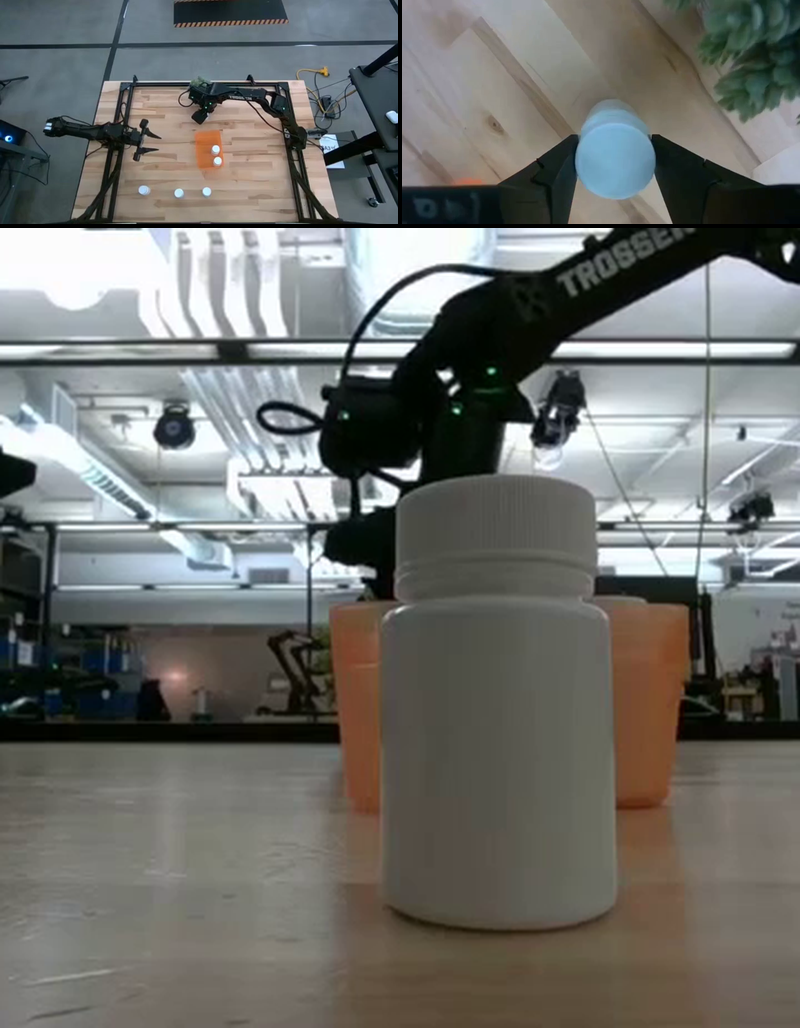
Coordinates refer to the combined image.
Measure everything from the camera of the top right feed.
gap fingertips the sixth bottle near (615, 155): 1.6 centimeters
